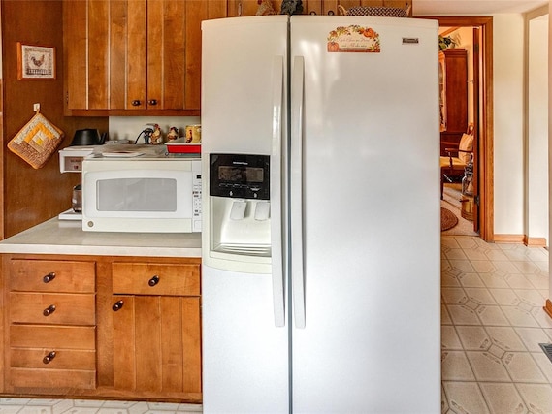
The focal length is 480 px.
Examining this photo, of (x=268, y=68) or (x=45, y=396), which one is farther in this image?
(x=45, y=396)

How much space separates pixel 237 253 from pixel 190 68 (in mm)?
1084

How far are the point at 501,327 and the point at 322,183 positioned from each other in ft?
6.63

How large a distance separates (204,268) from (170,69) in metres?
1.11

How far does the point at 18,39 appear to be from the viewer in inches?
85.3

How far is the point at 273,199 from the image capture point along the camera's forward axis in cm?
166

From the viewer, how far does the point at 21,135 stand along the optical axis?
2.19m

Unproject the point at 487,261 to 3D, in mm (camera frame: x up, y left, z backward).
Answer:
(-504, -1962, -4435)

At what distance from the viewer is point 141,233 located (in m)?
2.28

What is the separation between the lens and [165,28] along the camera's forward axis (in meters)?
2.39

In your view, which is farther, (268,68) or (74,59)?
(74,59)

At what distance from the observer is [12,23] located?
6.96 ft

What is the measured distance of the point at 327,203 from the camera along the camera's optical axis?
1710 millimetres

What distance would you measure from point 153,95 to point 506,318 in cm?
262

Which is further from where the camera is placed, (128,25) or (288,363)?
(128,25)

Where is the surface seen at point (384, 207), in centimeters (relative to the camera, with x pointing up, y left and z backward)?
(0, -39, -171)

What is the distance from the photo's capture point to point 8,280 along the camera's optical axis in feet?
6.98

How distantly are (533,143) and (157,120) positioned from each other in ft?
13.0

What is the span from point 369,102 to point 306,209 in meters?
0.44

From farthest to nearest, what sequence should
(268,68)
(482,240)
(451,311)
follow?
(482,240), (451,311), (268,68)

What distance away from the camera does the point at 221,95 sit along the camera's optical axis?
1730 millimetres

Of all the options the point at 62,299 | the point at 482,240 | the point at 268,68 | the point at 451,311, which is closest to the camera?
the point at 268,68

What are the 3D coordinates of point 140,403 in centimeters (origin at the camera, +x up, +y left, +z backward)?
(-90, 62, -220)
